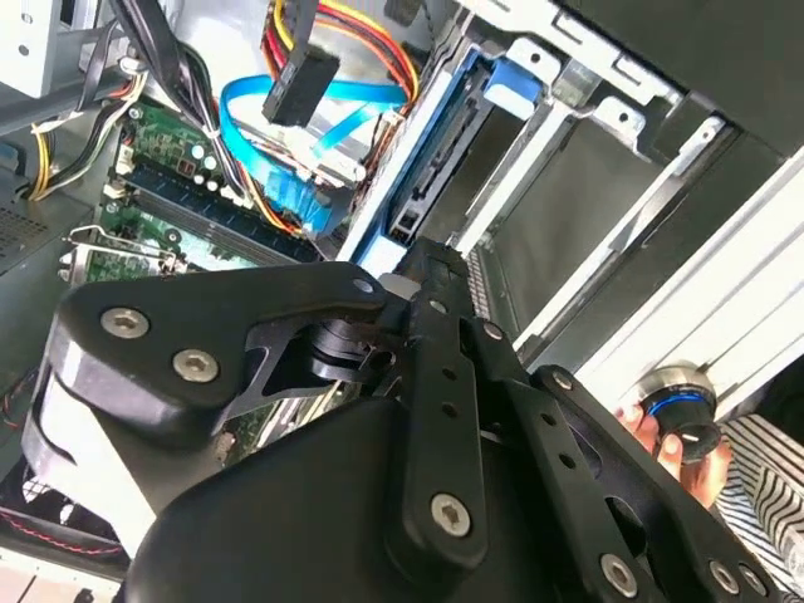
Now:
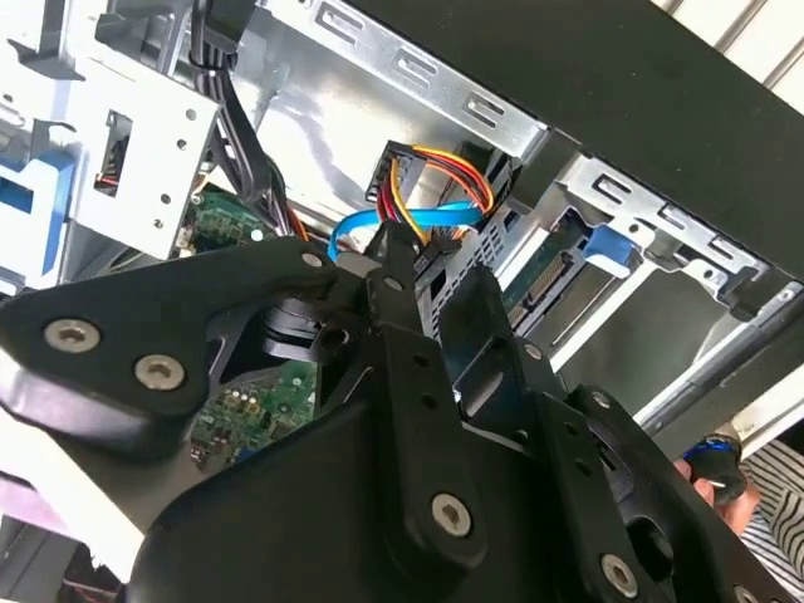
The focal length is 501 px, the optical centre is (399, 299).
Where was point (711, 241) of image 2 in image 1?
[615, 63]
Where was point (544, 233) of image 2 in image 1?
[447, 77]
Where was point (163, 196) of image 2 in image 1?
[25, 15]
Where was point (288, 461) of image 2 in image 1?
on the gripper
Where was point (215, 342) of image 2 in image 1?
on the gripper
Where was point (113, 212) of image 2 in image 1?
out of view
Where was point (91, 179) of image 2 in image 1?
out of view
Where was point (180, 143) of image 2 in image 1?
out of view
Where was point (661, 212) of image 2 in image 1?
[555, 24]
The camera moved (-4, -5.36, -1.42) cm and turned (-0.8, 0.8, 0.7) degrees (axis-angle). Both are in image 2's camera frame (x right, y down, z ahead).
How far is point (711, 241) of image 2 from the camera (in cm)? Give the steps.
In image 1: (615, 63)
Lens distortion: small
Without the rotation = (615, 63) rotated by (0.8, -0.8, -0.7) degrees = (605, 53)
Parallax in y = 53 - 241 = -188 px
Pixels from centre = 53 - 299 = -246 px
Depth = (focal length * move down - pixels from centre * move ahead) / parallax = (501 * (-5.36) - (-246) * (-1.42)) / (-188) = (-2685.36 - 349.32) / (-188) = -3034.68 / (-188) = 16.1 cm
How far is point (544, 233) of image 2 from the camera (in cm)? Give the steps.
In image 1: (447, 77)
Lens distortion: small
Without the rotation = (447, 77) rotated by (0.8, -0.8, -0.7) degrees = (437, 68)
Parallax in y = 68 - 233 = -165 px
Pixels from centre = 68 - 299 = -231 px
Depth = (focal length * move down - pixels from centre * move ahead) / parallax = (501 * (-5.36) - (-231) * (-1.42)) / (-165) = (-2685.36 - 328.02) / (-165) = -3013.38 / (-165) = 18.3 cm
